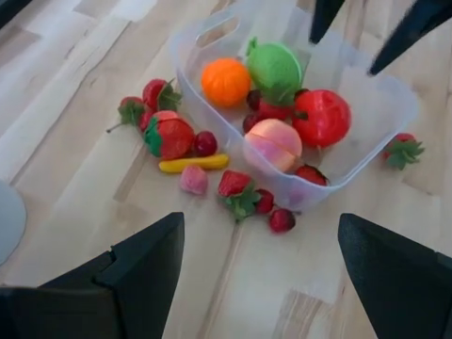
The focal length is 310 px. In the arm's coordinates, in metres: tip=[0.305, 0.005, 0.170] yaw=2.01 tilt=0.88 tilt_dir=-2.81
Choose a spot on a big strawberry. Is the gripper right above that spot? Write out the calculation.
Big strawberry: at (169, 133)
Going straight down, the gripper lands at: (223, 295)
Gap right in the picture ≈ -0.056 m
Gap up in the picture ≈ 0.130 m
Picture right, in the arm's axes = (cos(yaw), sin(yaw)) = (cos(2.01), sin(2.01)) = (-0.425, 0.905)
Picture up, in the arm's axes = (-sin(yaw), cos(yaw)) = (-0.905, -0.425)
Move = gap right · picture right + gap up · picture up = -0.056 · (-0.425, 0.905) + 0.130 · (-0.905, -0.425) = (-0.094, -0.106) m
Target = tip + move = (0.305, 0.005) + (-0.094, -0.106) = (0.211, -0.101) m
Length of the move = √((-0.094)² + (-0.106)²) = 0.142 m
Lined up (within 0.02 m)? 0.142 ≥ 0.02, so no
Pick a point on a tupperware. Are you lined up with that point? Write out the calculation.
Tupperware: at (379, 98)
Going straight down, the gripper lands at: (223, 295)
Gap right in the picture ≈ 0.185 m
Gap up in the picture ≈ 0.222 m
Picture right, in the arm's axes = (cos(yaw), sin(yaw)) = (cos(2.01), sin(2.01)) = (-0.425, 0.905)
Picture up, in the arm's axes = (-sin(yaw), cos(yaw)) = (-0.905, -0.425)
Move = gap right · picture right + gap up · picture up = 0.185 · (-0.425, 0.905) + 0.222 · (-0.905, -0.425) = (-0.280, 0.073) m
Target = tip + move = (0.305, 0.005) + (-0.280, 0.073) = (0.025, 0.078) m
Length of the move = √((-0.280)² + 0.073²) = 0.289 m
Lined up (within 0.02 m)? 0.289 ≥ 0.02, so no
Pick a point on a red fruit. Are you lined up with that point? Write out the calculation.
Red fruit: at (204, 144)
Going straight down, the gripper lands at: (223, 295)
Gap right in the picture ≈ -0.023 m
Gap up in the picture ≈ 0.135 m
Picture right, in the arm's axes = (cos(yaw), sin(yaw)) = (cos(2.01), sin(2.01)) = (-0.425, 0.905)
Picture up, in the arm's axes = (-sin(yaw), cos(yaw)) = (-0.905, -0.425)
Move = gap right · picture right + gap up · picture up = -0.023 · (-0.425, 0.905) + 0.135 · (-0.905, -0.425) = (-0.112, -0.078) m
Target = tip + move = (0.305, 0.005) + (-0.112, -0.078) = (0.193, -0.073) m
Length of the move = √((-0.112)² + (-0.078)²) = 0.136 m
Lined up (within 0.02 m)? 0.136 ≥ 0.02, so no
